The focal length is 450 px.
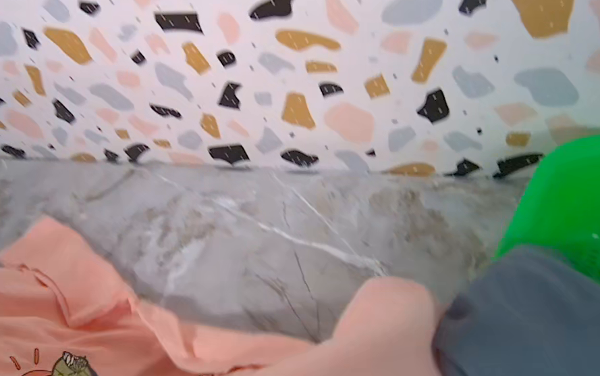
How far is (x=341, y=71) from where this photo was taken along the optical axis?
1.627 feet

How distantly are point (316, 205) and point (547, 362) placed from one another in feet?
0.948

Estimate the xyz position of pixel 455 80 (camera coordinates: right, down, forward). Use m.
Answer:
(0.150, -0.101, 0.483)

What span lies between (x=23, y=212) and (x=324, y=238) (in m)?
0.442

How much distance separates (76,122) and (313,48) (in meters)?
0.375

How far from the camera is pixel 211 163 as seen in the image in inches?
25.29

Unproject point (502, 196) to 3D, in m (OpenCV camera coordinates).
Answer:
(0.211, 0.008, 0.527)

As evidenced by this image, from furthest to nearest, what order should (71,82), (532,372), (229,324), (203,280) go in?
1. (71,82)
2. (203,280)
3. (229,324)
4. (532,372)

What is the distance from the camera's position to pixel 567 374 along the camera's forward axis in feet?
0.997

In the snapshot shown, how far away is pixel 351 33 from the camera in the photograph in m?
0.460

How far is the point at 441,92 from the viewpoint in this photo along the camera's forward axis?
1.629ft

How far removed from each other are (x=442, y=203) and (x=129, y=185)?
40.6cm

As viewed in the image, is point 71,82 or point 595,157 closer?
point 595,157

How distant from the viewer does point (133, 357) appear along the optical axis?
1.427 feet

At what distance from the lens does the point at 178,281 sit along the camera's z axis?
51.3 centimetres

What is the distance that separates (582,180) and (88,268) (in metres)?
0.500

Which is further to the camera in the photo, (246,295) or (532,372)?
(246,295)

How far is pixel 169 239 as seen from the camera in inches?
21.64

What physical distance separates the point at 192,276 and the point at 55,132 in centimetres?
33.8

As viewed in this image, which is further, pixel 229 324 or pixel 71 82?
pixel 71 82

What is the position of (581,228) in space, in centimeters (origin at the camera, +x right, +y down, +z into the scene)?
(25.8, 3.6, 47.4)

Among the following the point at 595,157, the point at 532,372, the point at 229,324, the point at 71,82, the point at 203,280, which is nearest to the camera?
the point at 532,372

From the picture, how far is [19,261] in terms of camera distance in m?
0.513
